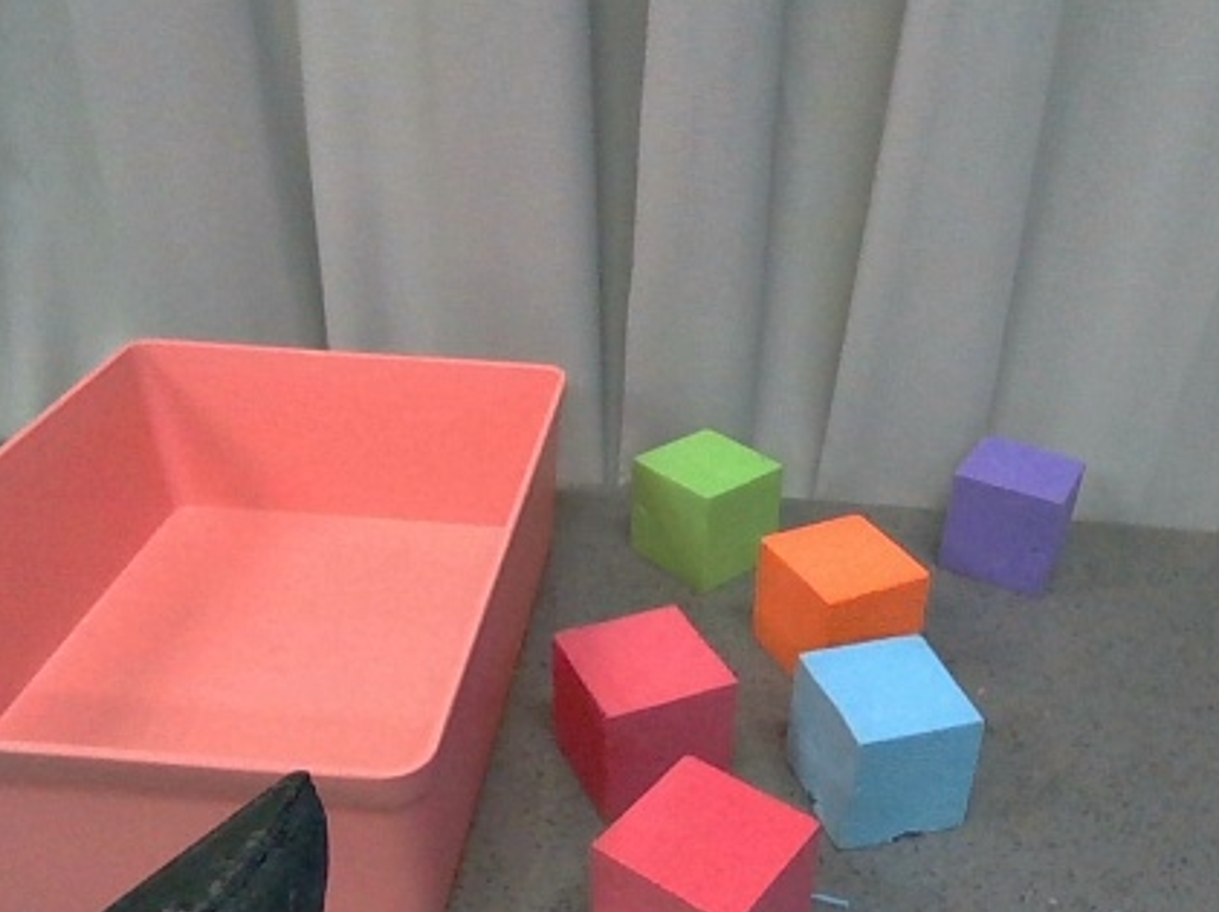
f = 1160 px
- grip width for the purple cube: 0.064 m
